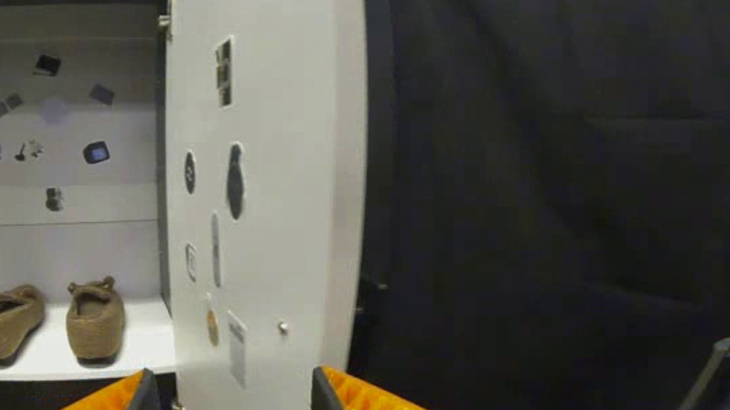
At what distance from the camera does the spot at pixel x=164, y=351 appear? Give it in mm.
Its depth is about 504 millimeters.
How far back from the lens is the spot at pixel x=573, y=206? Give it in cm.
80.8 centimeters or so.
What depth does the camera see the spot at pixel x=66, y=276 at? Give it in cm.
That's 60.8 centimeters.
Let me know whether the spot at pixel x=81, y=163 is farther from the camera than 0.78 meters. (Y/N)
N
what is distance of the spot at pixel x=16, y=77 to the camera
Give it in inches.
I'd estimate 20.3 inches.
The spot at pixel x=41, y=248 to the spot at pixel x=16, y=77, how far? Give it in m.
The distance is about 0.337 meters.
